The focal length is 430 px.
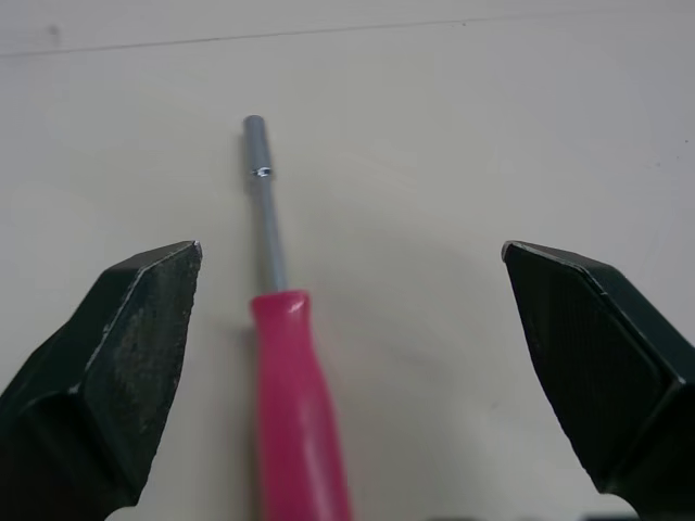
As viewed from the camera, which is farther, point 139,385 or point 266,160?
point 266,160

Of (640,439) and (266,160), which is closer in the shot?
(640,439)

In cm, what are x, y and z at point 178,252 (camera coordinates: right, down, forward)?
(-3.5, -0.2, 8.7)

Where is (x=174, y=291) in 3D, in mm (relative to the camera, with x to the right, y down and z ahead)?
(-34, 6, 83)

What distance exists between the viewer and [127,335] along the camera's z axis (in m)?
0.06

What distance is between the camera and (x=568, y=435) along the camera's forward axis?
7.4cm

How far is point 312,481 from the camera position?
0.323 feet

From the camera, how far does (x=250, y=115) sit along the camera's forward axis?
202mm

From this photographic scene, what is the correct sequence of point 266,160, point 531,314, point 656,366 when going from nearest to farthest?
point 656,366 < point 531,314 < point 266,160

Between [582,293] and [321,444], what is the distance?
2.67 inches

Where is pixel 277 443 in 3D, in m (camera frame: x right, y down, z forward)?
(-0.018, 0.045, 0.105)

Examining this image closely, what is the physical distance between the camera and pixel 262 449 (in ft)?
0.35

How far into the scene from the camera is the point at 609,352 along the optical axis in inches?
2.51

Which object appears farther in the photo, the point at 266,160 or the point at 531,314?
the point at 266,160

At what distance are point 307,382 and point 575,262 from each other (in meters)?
0.07

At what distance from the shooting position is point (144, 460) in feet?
0.22

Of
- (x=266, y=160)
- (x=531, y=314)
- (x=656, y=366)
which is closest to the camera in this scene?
(x=656, y=366)

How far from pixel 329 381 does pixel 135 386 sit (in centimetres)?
6.6

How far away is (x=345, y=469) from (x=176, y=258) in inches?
2.77

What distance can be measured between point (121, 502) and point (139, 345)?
0.081ft

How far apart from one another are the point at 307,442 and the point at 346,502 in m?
0.02

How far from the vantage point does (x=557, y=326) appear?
7.6 centimetres

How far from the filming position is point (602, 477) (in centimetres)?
6.6
